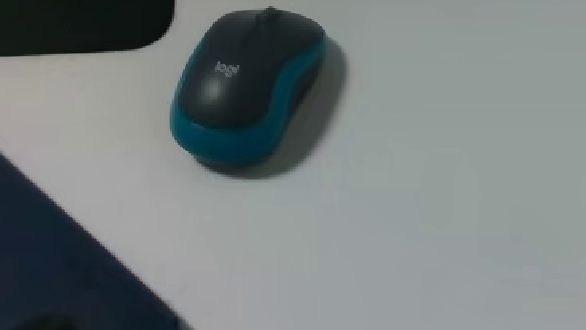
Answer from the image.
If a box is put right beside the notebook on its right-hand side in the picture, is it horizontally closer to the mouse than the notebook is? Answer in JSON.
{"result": "yes"}
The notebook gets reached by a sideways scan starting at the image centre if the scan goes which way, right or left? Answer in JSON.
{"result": "left"}
